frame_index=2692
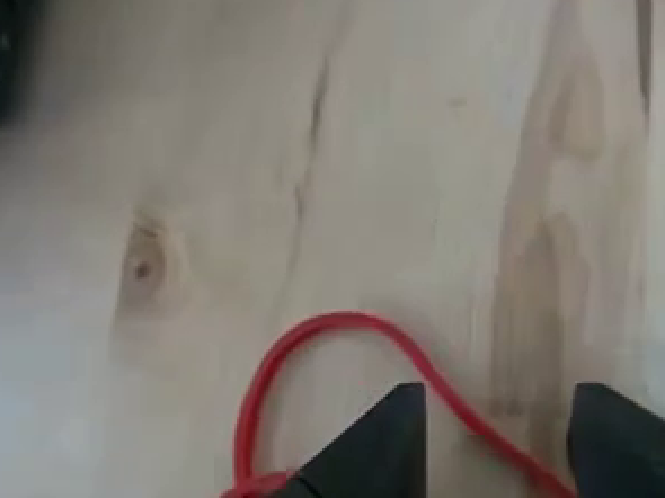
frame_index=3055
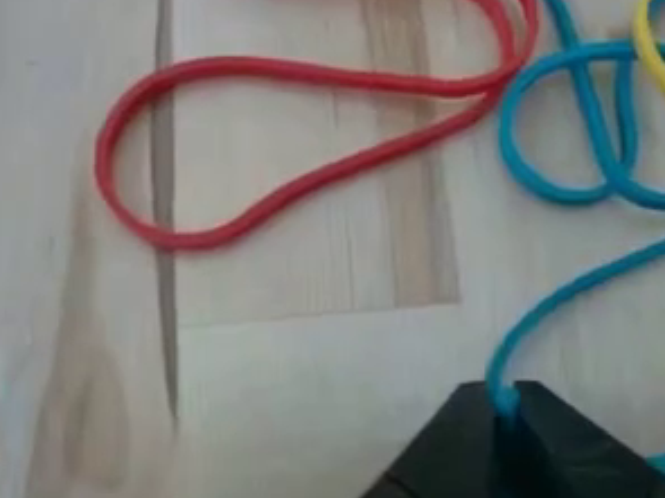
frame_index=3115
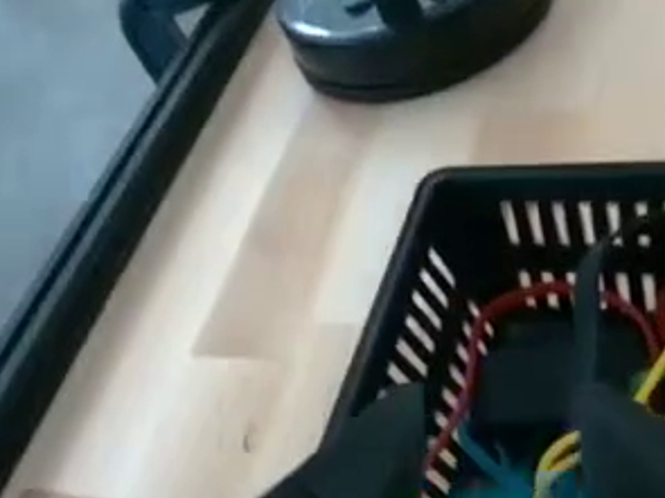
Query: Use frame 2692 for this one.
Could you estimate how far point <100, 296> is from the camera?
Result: 0.138 m
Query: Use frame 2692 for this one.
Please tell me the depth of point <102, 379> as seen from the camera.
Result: 0.134 m
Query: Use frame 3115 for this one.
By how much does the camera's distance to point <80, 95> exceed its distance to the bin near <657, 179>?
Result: 2.222 m
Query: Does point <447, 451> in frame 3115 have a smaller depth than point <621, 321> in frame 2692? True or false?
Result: false
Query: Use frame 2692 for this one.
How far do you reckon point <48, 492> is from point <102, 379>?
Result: 0.021 m
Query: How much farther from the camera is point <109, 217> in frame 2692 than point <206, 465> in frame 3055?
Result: 0.027 m
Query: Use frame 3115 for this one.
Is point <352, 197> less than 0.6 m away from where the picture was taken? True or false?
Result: true
